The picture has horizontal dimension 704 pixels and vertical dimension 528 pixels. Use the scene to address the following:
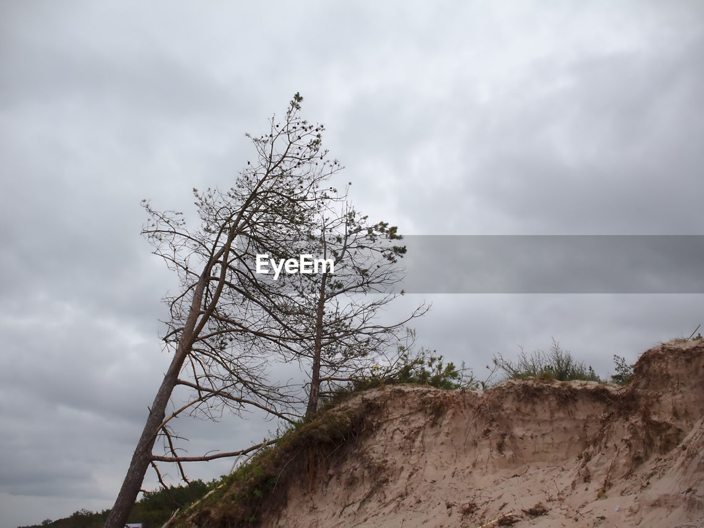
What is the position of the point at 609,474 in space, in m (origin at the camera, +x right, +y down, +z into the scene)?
(3.50, 2.86, 6.99)

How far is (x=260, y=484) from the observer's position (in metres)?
10.9

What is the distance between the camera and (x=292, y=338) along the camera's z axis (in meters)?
12.1

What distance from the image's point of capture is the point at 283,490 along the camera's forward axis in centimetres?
1092

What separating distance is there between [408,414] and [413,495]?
70.9 inches

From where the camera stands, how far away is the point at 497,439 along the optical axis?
29.5ft

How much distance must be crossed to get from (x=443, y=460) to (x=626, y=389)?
3433 millimetres

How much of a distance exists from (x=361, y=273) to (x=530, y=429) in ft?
19.5

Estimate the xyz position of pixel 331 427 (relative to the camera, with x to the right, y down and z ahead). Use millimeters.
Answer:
(-441, 3514, 11113)

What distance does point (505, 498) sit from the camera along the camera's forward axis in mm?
7892

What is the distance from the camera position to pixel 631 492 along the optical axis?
6505 mm

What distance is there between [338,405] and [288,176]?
5649mm

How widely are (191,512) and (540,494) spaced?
7.41 metres

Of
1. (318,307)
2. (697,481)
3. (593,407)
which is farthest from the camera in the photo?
(318,307)

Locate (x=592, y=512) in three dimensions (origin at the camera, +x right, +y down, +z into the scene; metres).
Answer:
(3.04, 3.15, 6.51)

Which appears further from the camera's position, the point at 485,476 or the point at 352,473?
the point at 352,473

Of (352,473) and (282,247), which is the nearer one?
(352,473)

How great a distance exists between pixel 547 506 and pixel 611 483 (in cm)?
94

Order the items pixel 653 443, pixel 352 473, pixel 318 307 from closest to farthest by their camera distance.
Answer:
1. pixel 653 443
2. pixel 352 473
3. pixel 318 307

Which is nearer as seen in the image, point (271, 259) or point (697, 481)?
point (697, 481)

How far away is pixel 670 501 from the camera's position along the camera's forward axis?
228 inches

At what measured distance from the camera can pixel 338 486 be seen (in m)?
10.5

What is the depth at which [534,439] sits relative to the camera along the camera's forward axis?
340 inches
